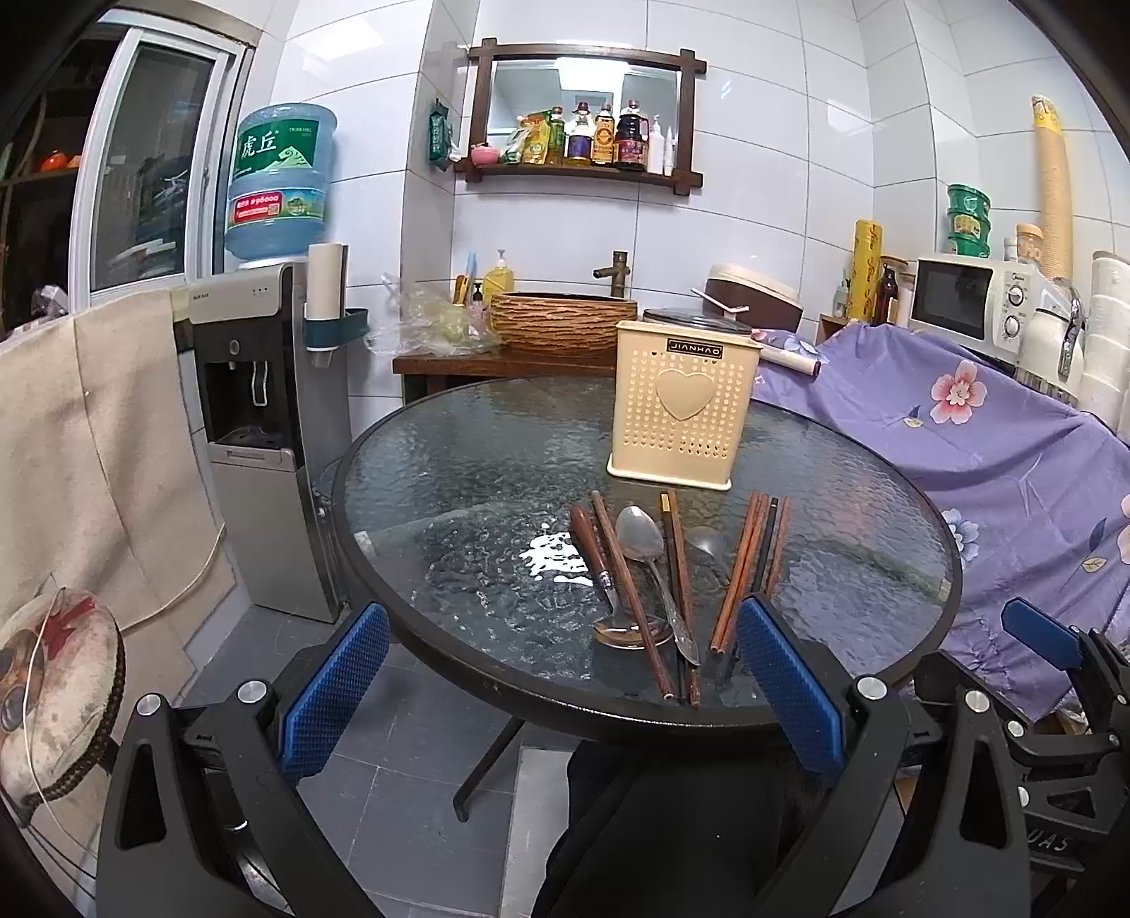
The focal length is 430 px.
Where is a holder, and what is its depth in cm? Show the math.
Location: (684, 406)
Edge pixels: (615, 396), (745, 415)
Size in pixels = √((745 − 615)² + (415 − 396)²) = 131 px
Actual size ≈ 13.1 cm
Depth = focal length × actual size ÷ size in pixels = 430 × 13.1 ÷ 131 = 43.0 cm
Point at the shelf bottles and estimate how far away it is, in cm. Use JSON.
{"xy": [600, 134], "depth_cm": 100.9}
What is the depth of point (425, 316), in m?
0.976
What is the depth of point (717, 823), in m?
0.195
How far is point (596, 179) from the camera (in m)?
1.147
